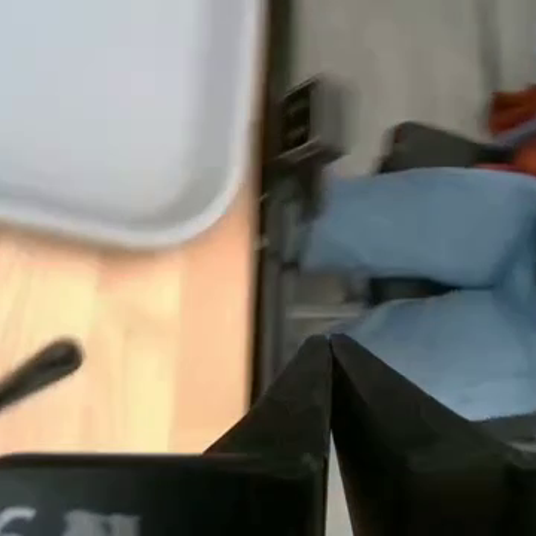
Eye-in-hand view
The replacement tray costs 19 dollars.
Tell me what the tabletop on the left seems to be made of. The tabletop seems to be made of light-coloured wood.
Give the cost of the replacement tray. 19 dollars
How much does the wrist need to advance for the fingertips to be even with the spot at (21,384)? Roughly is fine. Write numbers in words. eighty-seven millimetres
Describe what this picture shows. A blurry wrist-camera view shows black gripper parts in front of a wooden table with a pale tray and a dark-handled object, next to a person in blue trousers who appears to be seated.
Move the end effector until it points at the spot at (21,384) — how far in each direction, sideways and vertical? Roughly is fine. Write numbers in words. left one hundred twenty-five millimetres, down sixty-four millimetres
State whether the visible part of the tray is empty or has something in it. The visible part of the tray is empty.
